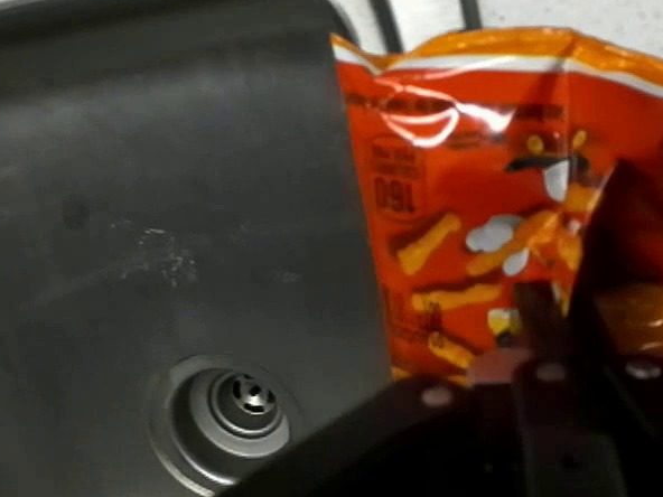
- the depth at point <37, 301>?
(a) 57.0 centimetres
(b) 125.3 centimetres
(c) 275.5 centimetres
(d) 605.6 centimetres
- a
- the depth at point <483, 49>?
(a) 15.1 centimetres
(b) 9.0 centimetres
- a
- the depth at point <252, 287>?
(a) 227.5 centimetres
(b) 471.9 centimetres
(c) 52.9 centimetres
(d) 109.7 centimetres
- c
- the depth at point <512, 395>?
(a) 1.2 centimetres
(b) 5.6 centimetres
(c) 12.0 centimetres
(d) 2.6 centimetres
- c
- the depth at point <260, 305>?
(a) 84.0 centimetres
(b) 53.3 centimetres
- b
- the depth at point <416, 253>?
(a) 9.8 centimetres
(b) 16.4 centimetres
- b
